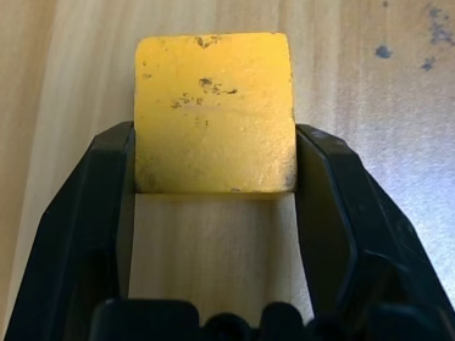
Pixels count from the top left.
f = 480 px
(1) Let's figure out how wide the yellow block is.
Solution: approximately 3.7 cm
